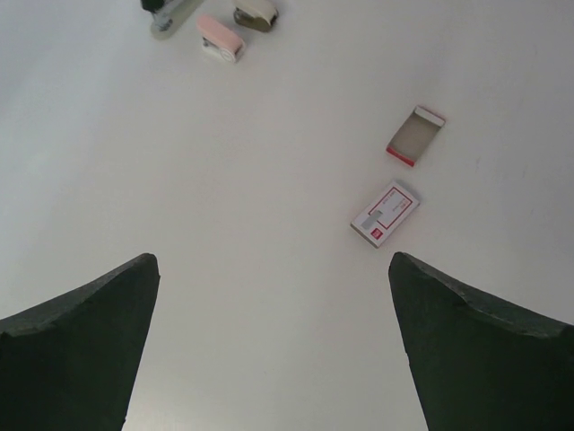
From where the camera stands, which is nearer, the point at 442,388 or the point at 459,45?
the point at 442,388

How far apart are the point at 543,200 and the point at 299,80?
0.315m

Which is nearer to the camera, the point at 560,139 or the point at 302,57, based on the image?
the point at 560,139

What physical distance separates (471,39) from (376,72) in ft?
0.413

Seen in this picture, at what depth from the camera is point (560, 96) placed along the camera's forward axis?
44.9 centimetres

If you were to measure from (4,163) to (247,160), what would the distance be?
0.338 metres

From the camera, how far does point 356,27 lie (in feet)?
1.691

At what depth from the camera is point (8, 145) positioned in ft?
1.711

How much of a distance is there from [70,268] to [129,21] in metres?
0.373

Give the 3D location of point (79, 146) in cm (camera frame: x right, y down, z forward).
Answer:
(-27.8, -9.2, 50.7)

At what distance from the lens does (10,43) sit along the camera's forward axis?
0.585 metres

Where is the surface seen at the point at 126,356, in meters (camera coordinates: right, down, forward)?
(-0.049, 0.043, 0.116)

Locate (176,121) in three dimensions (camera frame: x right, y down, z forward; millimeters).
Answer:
(-146, -123, 501)

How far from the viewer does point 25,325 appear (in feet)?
0.257

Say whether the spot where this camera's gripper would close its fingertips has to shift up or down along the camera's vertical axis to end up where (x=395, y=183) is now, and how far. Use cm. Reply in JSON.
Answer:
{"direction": "up", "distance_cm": 5.2}

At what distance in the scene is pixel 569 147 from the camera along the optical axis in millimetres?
428

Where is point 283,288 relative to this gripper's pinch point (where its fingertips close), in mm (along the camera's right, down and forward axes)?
(2, 61, 265)

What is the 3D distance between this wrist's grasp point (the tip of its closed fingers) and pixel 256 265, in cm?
28.1

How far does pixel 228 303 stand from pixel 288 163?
17.5cm

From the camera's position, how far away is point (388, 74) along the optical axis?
1.591ft

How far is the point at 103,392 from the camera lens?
0.327ft

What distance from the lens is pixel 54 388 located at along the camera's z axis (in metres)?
0.077

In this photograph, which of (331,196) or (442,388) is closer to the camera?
(442,388)

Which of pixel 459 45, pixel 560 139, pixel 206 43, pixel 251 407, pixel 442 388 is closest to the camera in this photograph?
pixel 442 388

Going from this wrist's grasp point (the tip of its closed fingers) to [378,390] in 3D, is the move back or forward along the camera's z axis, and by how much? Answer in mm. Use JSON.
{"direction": "forward", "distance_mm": 223}

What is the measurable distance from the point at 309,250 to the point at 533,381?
356 millimetres

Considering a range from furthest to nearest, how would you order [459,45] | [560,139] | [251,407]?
[459,45]
[560,139]
[251,407]
